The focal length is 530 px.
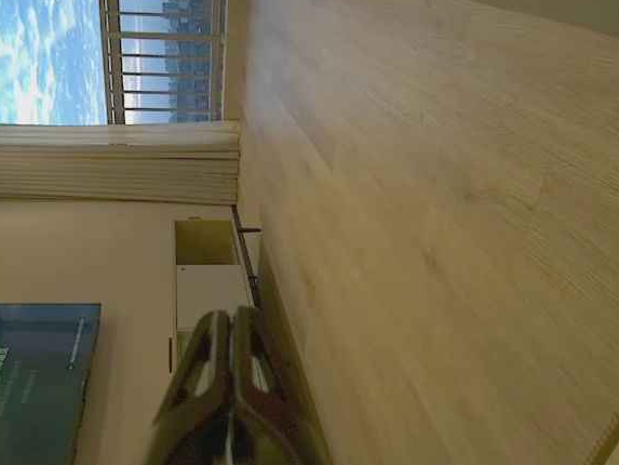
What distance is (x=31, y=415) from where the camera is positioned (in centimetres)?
190.5

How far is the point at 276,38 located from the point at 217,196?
1.647 meters

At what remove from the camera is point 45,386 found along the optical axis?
2.047 metres

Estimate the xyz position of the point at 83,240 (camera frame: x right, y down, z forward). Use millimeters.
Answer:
(-1443, 55, 3290)

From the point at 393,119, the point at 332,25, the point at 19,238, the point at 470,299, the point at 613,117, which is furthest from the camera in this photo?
the point at 19,238

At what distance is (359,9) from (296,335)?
4.193 ft

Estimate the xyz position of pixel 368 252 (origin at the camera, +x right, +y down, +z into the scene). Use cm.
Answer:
(14.7, 5.3, 140.9)

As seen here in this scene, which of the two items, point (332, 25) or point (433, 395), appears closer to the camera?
point (433, 395)

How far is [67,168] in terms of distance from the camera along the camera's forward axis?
12.232ft

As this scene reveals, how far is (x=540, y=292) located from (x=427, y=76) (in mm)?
504

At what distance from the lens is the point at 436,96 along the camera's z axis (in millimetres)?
1055

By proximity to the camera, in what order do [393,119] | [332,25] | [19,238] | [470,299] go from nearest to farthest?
[470,299], [393,119], [332,25], [19,238]

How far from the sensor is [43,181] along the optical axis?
372.7 centimetres

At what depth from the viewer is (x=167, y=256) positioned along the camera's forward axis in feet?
10.515

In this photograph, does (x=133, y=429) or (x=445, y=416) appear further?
(x=133, y=429)

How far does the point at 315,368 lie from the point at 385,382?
2.077 ft

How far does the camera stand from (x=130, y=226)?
139.49 inches

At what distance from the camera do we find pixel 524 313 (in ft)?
2.662

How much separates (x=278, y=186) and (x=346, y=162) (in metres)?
0.975

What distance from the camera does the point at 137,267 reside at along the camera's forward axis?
307.7 centimetres

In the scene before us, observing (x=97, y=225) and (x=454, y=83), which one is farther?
(x=97, y=225)

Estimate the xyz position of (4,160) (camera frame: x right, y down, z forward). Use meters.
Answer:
(-2.198, -0.522, 3.629)

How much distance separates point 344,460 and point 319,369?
1.117ft
